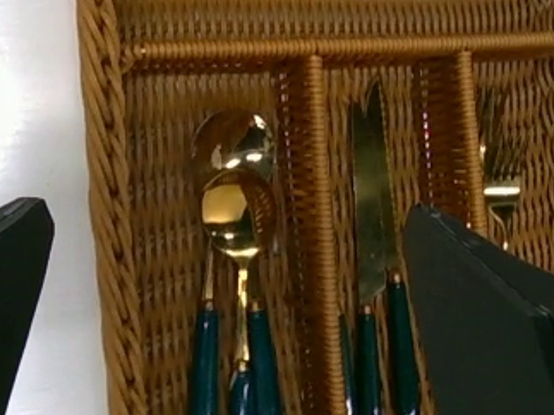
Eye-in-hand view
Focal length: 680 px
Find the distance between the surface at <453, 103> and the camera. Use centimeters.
35.1 cm
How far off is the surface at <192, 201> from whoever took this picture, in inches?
13.6 in
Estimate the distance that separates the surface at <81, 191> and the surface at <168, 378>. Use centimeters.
10.4 cm
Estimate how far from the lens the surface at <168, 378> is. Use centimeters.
34.7 cm
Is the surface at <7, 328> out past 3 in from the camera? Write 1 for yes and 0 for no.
1
